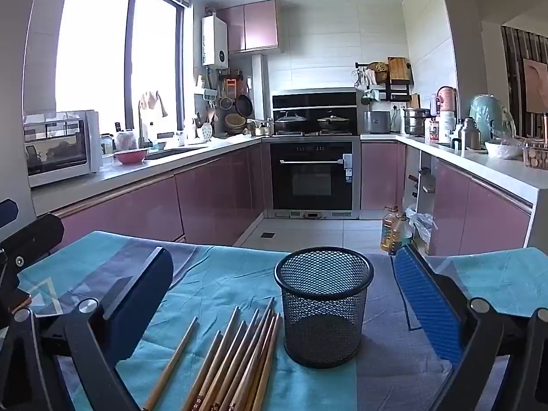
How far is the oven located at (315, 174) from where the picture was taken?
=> Around 252.2 cm.
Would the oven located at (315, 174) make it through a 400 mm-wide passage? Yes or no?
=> No.
